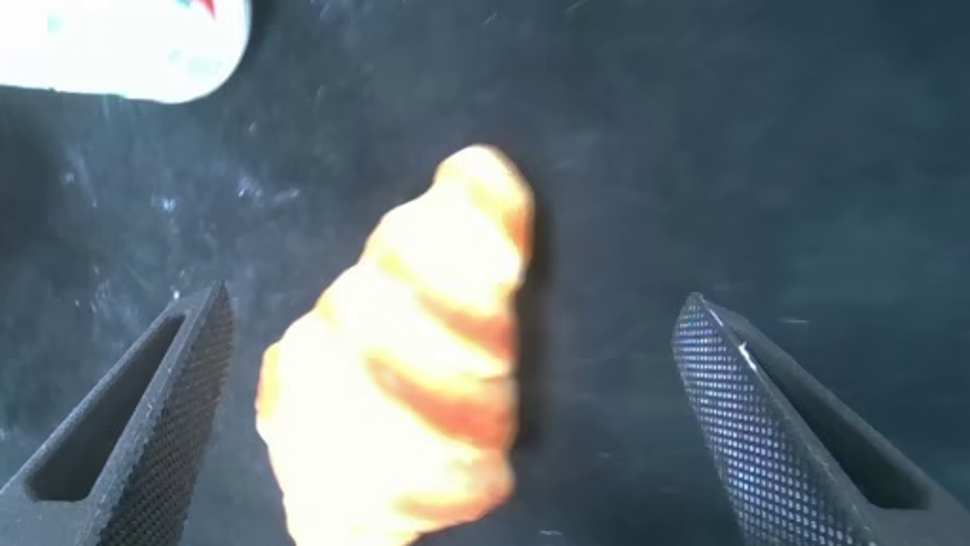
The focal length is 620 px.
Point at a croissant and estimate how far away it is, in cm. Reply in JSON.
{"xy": [387, 383], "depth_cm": 16.9}
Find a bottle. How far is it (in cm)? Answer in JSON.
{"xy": [152, 48], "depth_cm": 15.0}
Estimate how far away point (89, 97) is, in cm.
20.5
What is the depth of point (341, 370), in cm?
17.3
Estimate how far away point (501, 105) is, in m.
0.179
